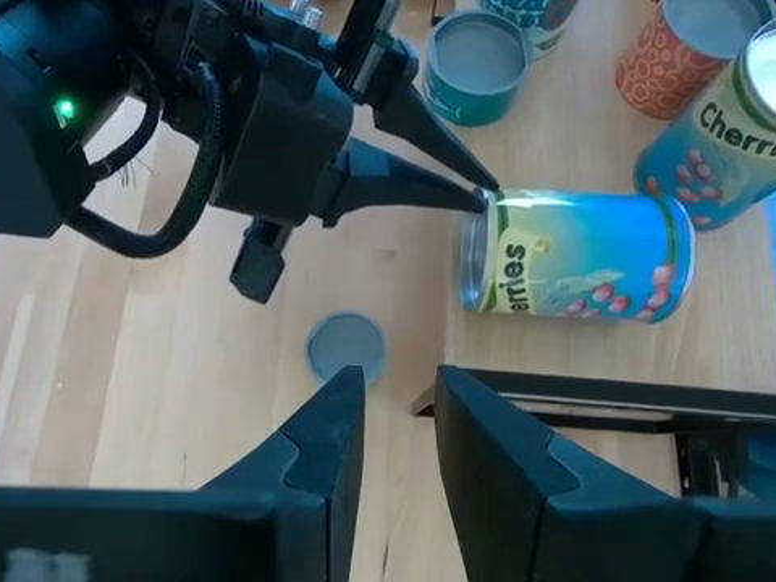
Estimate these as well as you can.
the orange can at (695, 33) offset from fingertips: 7 inches right, 4 inches up, 9 inches forward
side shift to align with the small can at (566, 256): 4 inches right
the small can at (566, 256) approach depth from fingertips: 6 inches
